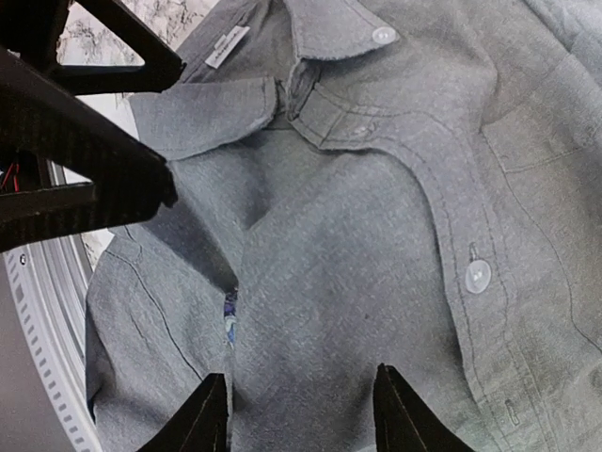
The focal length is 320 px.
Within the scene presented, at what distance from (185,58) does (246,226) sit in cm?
13.6

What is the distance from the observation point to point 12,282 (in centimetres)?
23.6

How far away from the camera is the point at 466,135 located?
9.8 centimetres

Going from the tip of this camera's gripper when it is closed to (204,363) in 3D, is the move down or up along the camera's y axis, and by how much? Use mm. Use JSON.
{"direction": "down", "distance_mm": 25}

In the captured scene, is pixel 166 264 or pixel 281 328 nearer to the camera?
pixel 281 328

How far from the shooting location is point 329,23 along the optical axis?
0.493ft

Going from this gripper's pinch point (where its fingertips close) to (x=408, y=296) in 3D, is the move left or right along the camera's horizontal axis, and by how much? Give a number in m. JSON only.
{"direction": "right", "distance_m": 0.037}

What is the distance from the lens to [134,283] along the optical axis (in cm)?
18.6

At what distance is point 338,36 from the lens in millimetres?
147

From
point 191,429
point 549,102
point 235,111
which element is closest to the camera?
point 191,429

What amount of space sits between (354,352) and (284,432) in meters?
0.03

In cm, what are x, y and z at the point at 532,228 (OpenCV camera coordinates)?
(10.6, 0.2, 11.7)

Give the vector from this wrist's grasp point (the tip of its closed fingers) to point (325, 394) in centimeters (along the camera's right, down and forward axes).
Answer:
(0.8, -0.1, -0.6)

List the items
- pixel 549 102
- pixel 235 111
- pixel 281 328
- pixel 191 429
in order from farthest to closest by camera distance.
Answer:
pixel 235 111 → pixel 549 102 → pixel 281 328 → pixel 191 429

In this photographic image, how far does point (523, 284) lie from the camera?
105 mm

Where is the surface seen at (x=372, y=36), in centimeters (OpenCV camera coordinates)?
(3.8, -9.2, 13.8)

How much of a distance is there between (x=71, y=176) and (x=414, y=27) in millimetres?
264

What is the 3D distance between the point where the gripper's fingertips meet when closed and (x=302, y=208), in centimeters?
5.7

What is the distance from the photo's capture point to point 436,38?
0.14 meters

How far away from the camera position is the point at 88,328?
7.02 inches

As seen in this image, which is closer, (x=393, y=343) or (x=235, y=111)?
(x=393, y=343)

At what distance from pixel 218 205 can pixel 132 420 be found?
0.15 meters

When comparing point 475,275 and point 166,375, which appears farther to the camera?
point 166,375

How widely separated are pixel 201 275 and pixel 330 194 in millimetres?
86

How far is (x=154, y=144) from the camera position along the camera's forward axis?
183 mm

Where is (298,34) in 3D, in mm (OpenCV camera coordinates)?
(2, -93, 142)

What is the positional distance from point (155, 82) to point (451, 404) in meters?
0.19
